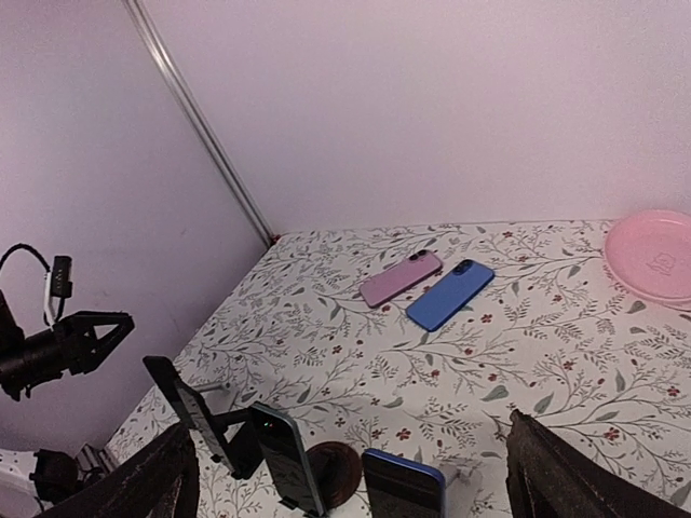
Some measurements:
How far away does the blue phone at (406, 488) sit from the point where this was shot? 23.7 cm
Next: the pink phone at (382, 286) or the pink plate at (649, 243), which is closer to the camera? The pink plate
